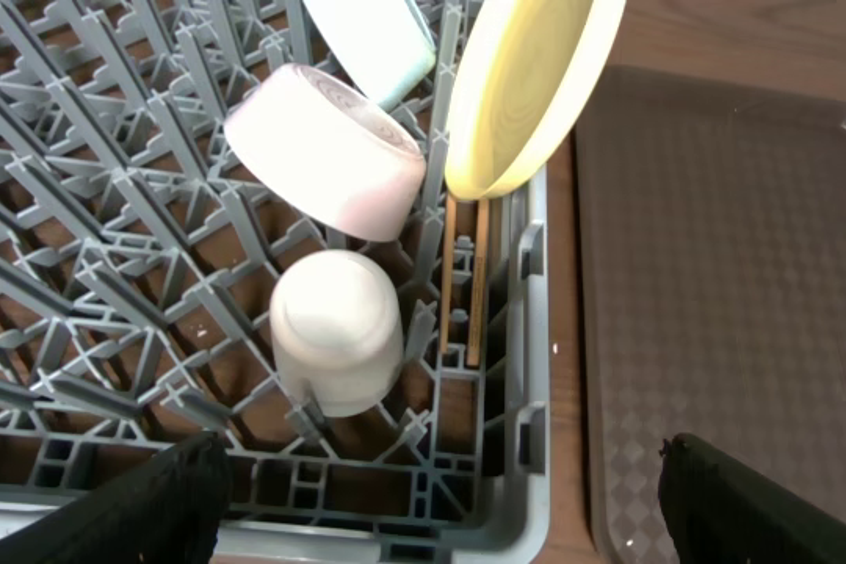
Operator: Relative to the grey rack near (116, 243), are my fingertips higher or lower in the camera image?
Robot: lower
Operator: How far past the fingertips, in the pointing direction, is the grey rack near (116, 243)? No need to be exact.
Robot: approximately 9 inches
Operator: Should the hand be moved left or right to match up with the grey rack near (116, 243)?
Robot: left
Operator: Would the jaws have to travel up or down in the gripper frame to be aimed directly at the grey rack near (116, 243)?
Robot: down
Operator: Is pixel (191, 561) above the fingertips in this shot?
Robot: no
